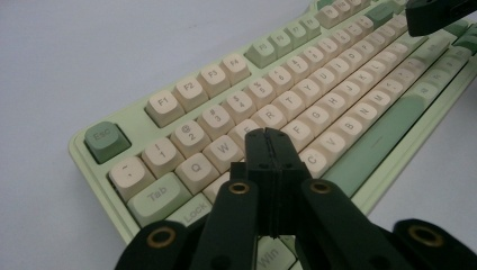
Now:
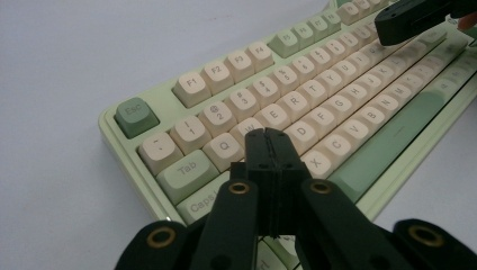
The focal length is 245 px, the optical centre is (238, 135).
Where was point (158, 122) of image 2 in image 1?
[129, 144]
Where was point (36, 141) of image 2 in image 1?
[9, 166]
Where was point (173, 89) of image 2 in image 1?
[146, 108]
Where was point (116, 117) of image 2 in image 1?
[86, 142]
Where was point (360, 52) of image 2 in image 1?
[339, 58]
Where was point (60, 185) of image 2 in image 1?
[33, 212]
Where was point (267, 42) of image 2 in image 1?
[243, 52]
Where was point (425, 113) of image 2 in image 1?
[404, 120]
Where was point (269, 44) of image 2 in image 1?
[245, 54]
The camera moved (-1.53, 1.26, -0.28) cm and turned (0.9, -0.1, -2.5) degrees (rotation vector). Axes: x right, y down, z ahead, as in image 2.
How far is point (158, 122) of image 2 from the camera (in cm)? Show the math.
Same point in image 1: (129, 144)
Lens distortion: small
Without the rotation = (129, 144) rotated by (-0.9, 0.1, 2.5) degrees = (129, 143)
Disparity in x = 129 - 158 = -29 px
Pixels from centre = 129 - 238 = -109 px
Depth = (focal length * move right - pixels from centre * move ahead) / disparity = (245 * (-1.53) - (-109) * (-0.28)) / (-29) = (-374.85 - 30.52) / (-29) = -405.37 / (-29) = 14.0 cm
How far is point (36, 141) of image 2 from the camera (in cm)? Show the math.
Same point in image 1: (9, 166)
Lens distortion: small
Without the rotation = (9, 166) rotated by (-0.9, 0.1, 2.5) degrees = (8, 160)
Disparity in x = 8 - 36 = -28 px
Pixels from centre = 8 - 238 = -230 px
Depth = (focal length * move right - pixels from centre * move ahead) / disparity = (245 * (-1.53) - (-230) * (-0.28)) / (-28) = (-374.85 - 64.4) / (-28) = -439.25 / (-28) = 15.7 cm
